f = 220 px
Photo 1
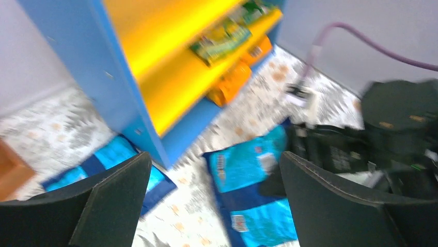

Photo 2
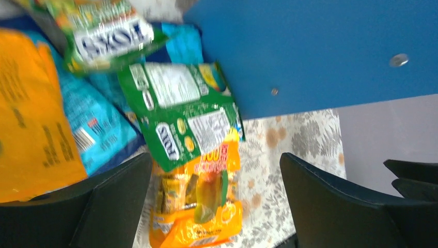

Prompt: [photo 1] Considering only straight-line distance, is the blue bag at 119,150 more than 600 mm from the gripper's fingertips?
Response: no

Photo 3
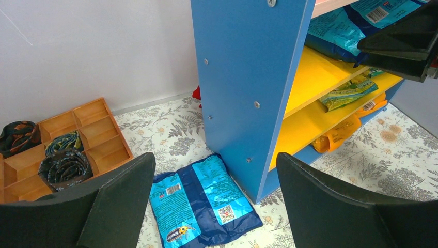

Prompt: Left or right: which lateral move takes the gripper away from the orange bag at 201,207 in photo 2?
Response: right

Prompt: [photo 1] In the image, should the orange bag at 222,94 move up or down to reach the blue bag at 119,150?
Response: down

